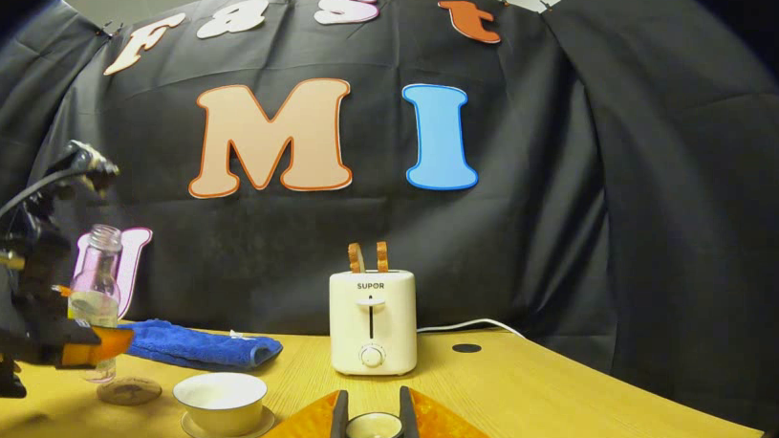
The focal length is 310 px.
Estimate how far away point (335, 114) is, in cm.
67.2
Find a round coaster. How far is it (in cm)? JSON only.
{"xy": [191, 428], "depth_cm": 21.3}
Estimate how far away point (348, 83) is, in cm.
66.7
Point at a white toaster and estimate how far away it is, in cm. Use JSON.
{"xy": [374, 350], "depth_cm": 42.4}
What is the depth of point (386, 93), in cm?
68.3
